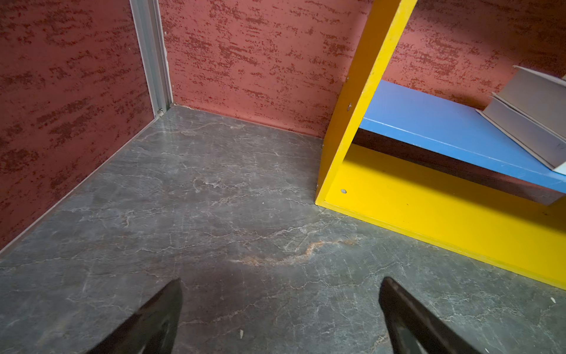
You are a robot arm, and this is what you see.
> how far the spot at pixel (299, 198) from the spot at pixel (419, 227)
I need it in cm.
They're about 19.1 cm apart.
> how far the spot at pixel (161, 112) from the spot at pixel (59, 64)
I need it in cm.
They're about 21.2 cm apart.
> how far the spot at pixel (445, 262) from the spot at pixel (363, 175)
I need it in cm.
They're about 17.0 cm apart.
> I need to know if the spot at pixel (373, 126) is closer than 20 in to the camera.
Yes
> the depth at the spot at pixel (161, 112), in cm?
It's about 46.7 cm away.
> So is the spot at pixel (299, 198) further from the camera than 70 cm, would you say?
No
